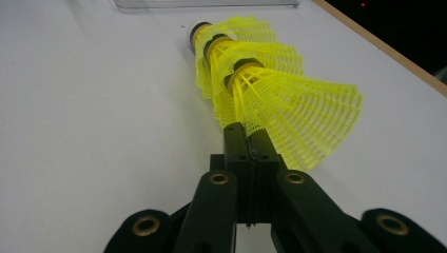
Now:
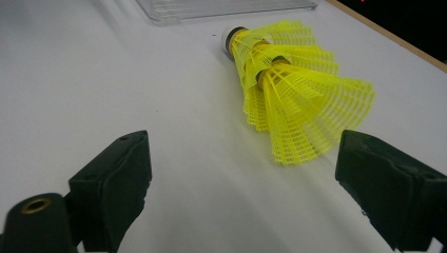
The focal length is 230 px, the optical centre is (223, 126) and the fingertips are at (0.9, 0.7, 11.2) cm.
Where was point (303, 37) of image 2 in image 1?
[263, 32]
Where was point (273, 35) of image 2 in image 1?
[235, 30]
